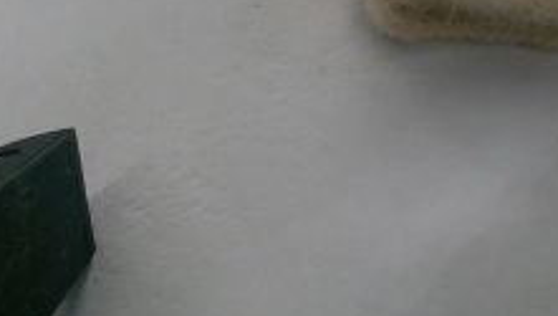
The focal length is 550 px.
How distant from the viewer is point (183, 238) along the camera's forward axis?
99 mm

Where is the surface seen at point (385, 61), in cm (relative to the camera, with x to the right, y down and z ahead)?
(2.2, -2.0, 11.4)

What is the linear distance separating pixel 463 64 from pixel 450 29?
12mm

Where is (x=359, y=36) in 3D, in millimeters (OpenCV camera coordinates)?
(17, -26, 116)

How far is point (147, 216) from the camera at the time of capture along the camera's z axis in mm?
102

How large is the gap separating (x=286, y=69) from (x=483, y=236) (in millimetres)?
51

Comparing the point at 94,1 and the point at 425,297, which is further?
the point at 94,1

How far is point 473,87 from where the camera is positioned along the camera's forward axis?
0.362 feet

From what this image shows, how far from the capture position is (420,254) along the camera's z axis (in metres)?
0.10

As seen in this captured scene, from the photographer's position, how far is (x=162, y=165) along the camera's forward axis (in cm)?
10.6

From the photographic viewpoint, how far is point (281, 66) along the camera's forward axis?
114 millimetres

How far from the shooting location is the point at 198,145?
107 millimetres

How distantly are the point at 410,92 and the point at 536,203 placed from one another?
33 millimetres

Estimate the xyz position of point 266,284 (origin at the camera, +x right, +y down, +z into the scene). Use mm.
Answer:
(-2, 22, 95)

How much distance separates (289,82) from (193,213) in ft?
0.11

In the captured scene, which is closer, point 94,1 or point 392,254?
point 392,254

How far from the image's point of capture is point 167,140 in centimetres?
10.8

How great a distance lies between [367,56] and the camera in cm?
11.4

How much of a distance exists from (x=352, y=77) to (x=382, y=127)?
13mm
